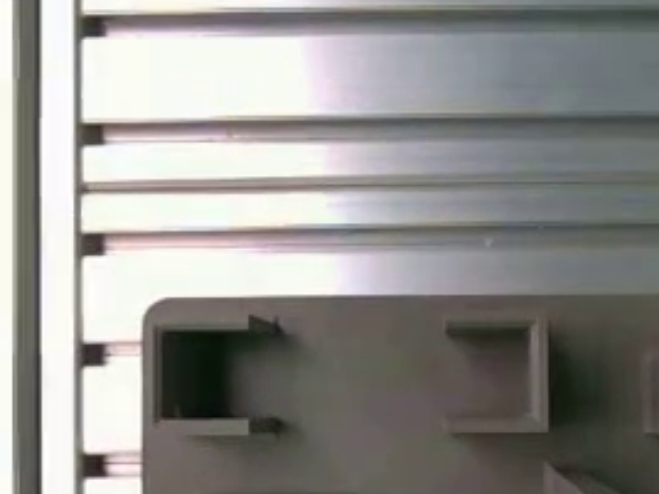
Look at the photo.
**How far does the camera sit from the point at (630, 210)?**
34.5 cm

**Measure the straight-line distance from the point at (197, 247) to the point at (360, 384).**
7.9 cm

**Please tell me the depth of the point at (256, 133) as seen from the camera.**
37.1 cm

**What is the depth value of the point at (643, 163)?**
34.6 cm

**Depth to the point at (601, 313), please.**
33.5 cm

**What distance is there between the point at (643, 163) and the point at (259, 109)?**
14.1 cm

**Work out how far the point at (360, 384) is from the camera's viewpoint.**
34.3 cm

